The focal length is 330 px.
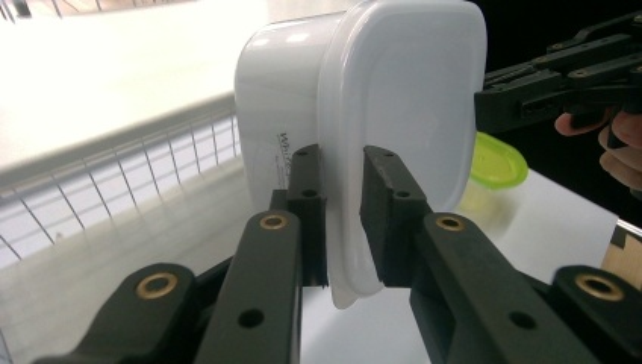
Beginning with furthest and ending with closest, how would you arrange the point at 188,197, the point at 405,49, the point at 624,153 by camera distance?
the point at 188,197
the point at 624,153
the point at 405,49

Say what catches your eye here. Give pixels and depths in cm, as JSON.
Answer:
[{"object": "tub", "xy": [494, 161], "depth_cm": 39.8}, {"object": "container", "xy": [394, 91], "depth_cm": 15.2}]

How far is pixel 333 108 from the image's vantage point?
0.113m

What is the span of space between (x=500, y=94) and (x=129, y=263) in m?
0.318

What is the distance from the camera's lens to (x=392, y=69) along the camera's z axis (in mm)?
142

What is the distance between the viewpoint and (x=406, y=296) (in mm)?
321

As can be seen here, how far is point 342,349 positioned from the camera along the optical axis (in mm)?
278

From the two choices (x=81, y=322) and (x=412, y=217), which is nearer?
(x=412, y=217)

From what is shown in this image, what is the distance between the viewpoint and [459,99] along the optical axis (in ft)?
0.604

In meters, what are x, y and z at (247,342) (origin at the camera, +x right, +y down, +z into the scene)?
(-0.011, 0.023, 0.047)

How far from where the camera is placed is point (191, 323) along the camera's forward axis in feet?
0.195

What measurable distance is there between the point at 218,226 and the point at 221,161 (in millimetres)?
110

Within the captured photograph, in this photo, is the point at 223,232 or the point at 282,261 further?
the point at 223,232

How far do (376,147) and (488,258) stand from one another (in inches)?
2.34

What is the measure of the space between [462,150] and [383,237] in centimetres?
14.2

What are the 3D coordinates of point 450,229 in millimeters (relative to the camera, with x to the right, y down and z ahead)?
(29, 11, 74)

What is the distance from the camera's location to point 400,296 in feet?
1.049

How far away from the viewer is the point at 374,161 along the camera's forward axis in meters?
0.102
